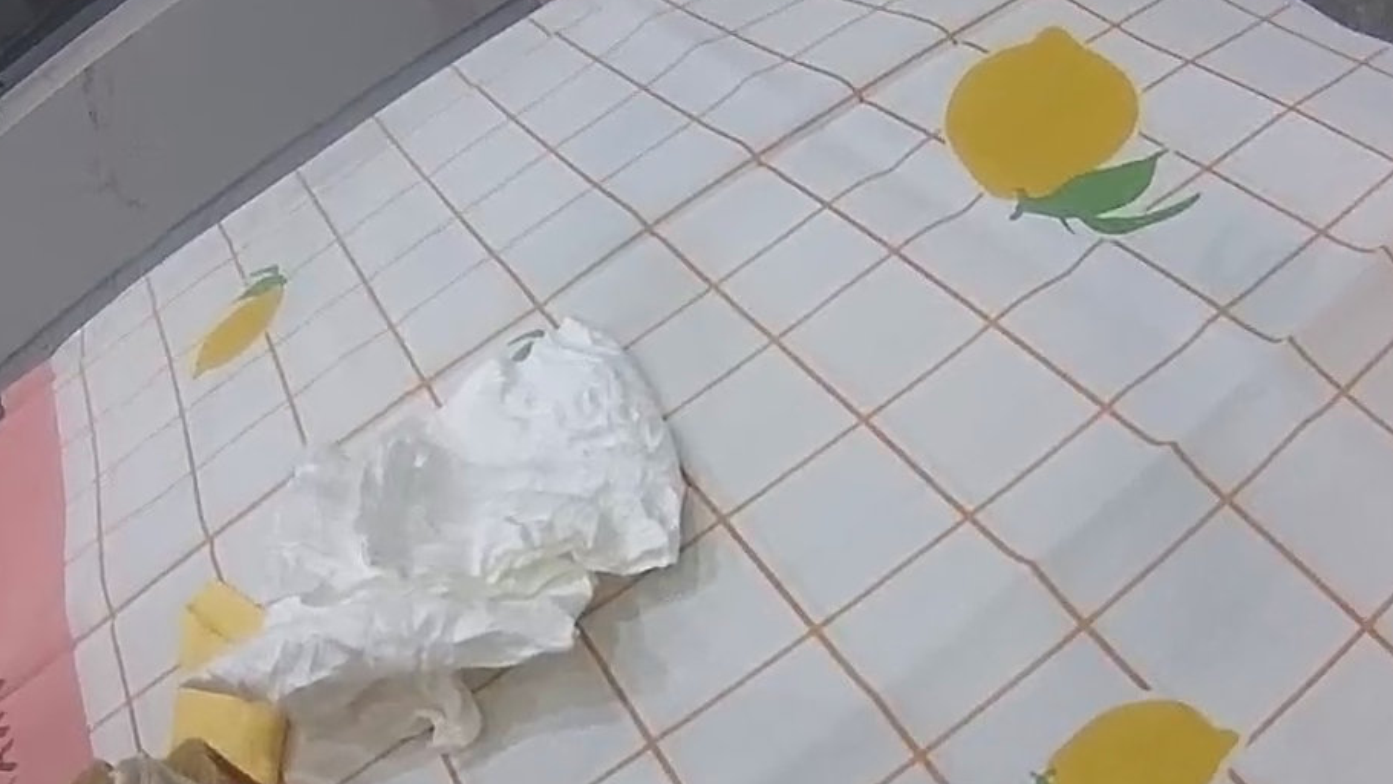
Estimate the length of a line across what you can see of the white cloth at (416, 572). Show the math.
Physical size ≈ 14.4 cm
Endpoints: (273, 702), (640, 373)
Size in pixels = √((640 − 273)² + (702 − 373)²) = 493 px
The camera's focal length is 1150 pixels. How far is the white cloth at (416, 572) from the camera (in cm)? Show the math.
Depth = focal length × physical size / size in pixels = 1150 × 14.4 / 493 = 33.6 cm
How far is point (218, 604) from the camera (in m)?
0.375
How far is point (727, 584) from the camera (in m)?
0.291
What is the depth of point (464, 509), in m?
0.343
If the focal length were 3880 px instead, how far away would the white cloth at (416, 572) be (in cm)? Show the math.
Depth = focal length × physical size / size in pixels = 3880 × 14.4 / 493 = 113.3 cm
